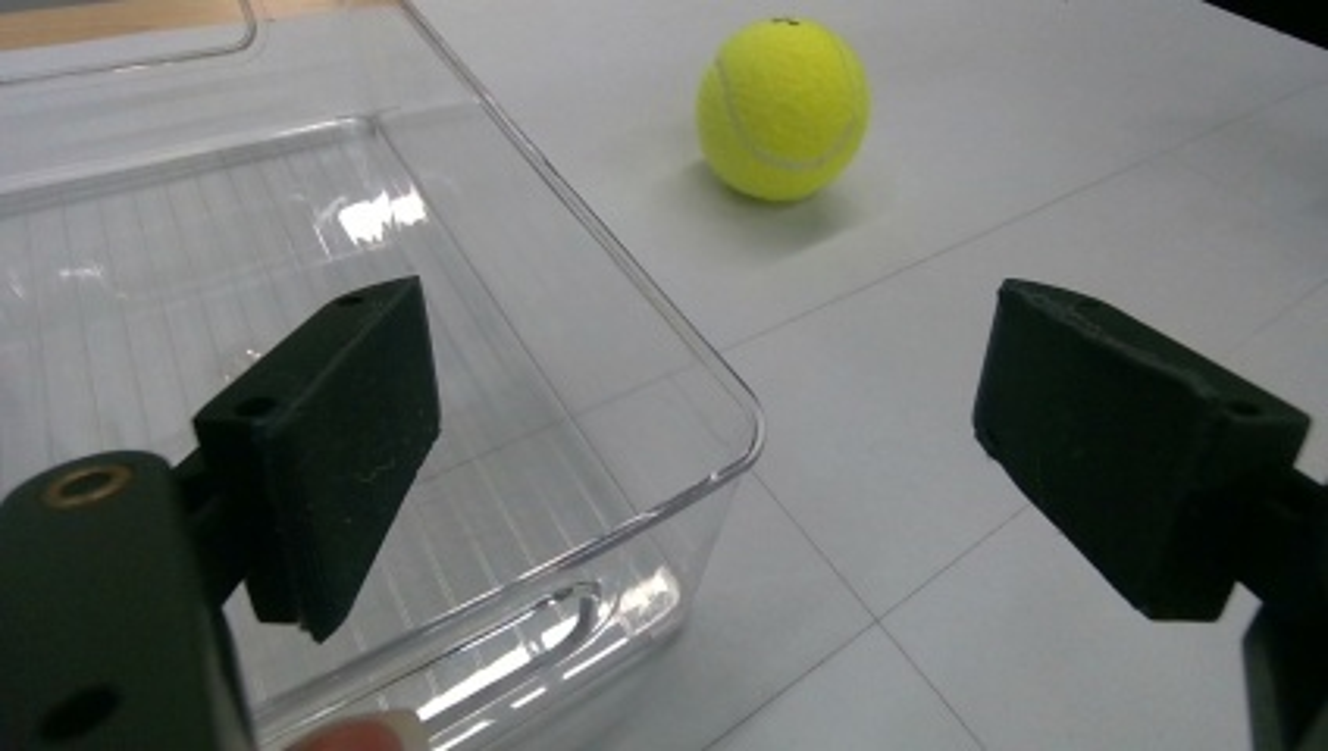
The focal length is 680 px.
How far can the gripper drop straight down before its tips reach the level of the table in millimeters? 83
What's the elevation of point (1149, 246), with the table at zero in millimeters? 0
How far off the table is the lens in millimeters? 161
